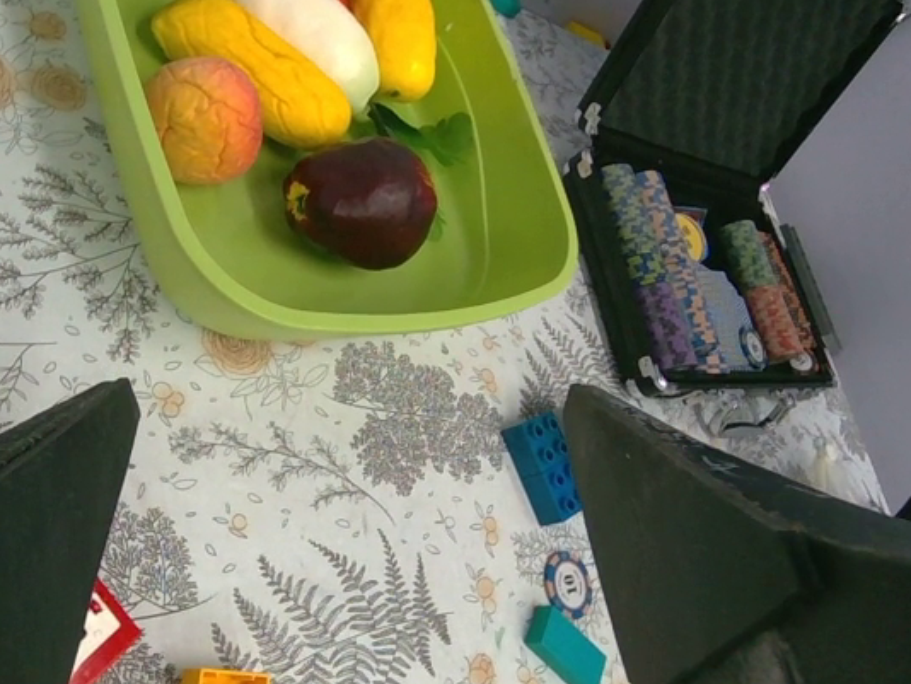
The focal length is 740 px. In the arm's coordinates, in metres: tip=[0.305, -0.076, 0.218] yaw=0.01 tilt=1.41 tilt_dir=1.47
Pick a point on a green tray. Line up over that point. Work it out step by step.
Green tray: pixel (505, 244)
Where the gripper would land: (74, 555)
Offset right in the image ≈ 0.228 m
Offset up in the image ≈ 0.215 m
Image right, in the arm's axes = (cos(yaw), sin(yaw)) = (cos(0.01), sin(0.01)) = (1.000, 0.010)
Image up, in the arm's axes = (-sin(yaw), cos(yaw)) = (-0.010, 1.000)
Move = offset right × image right + offset up × image up = 0.228 × (1.000, 0.010) + 0.215 × (-0.010, 1.000) = (0.226, 0.217) m
Target = tip + move = (0.305, -0.076) + (0.226, 0.217) = (0.531, 0.141) m
Distance to move = √(0.226² + 0.217²) = 0.313 m
Lined up before the move (within 0.02 m)? 0.313 ≥ 0.02, so no
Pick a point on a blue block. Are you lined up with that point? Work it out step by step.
Blue block: pixel (557, 640)
Where the gripper would land: (74, 555)
Offset right in the image ≈ 0.269 m
Offset up in the image ≈ -0.021 m
Image right, in the arm's axes = (cos(yaw), sin(yaw)) = (cos(0.01), sin(0.01)) = (1.000, 0.010)
Image up, in the arm's axes = (-sin(yaw), cos(yaw)) = (-0.010, 1.000)
Move = offset right × image right + offset up × image up = 0.269 × (1.000, 0.010) + (-0.021) × (-0.010, 1.000) = (0.269, -0.018) m
Target = tip + move = (0.305, -0.076) + (0.269, -0.018) = (0.574, -0.094) m
Distance to move = √(0.269² + (-0.018)²) = 0.270 m
Lined up (within 0.02 m)? 0.270 ≥ 0.02, so no
